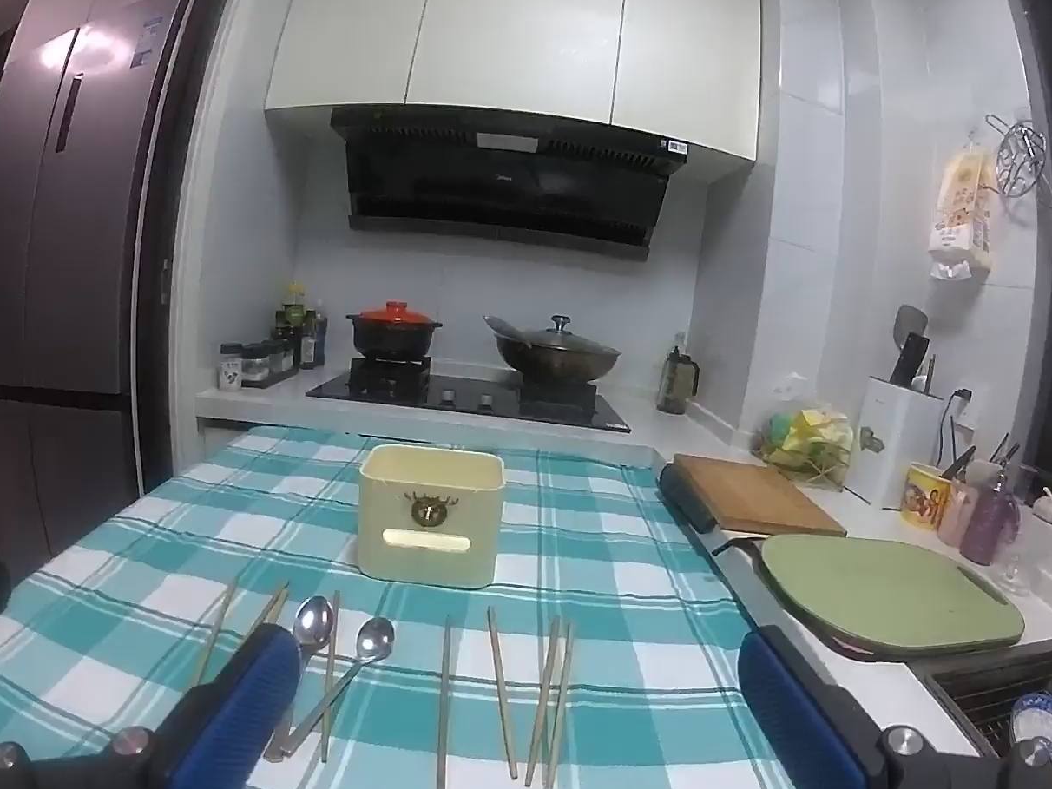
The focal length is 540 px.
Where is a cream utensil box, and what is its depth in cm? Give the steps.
Pixel: (430, 504)
Endpoints: (359, 508), (499, 523)
Apparent size = sqrt((499 - 359)^2 + (523 - 508)^2) = 141 px
Physical size: about 15.5 cm
Depth = focal length * physical size / apparent size = 540 * 15.5 / 141 = 59.4 cm
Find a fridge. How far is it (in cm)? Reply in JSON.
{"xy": [59, 461], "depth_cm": 103.7}
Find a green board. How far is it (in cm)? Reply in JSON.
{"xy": [879, 598], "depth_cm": 50.3}
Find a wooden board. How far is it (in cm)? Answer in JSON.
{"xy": [749, 496], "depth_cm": 78.0}
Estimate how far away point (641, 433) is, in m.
1.185
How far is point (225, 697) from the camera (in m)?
0.079
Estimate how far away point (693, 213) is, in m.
1.464
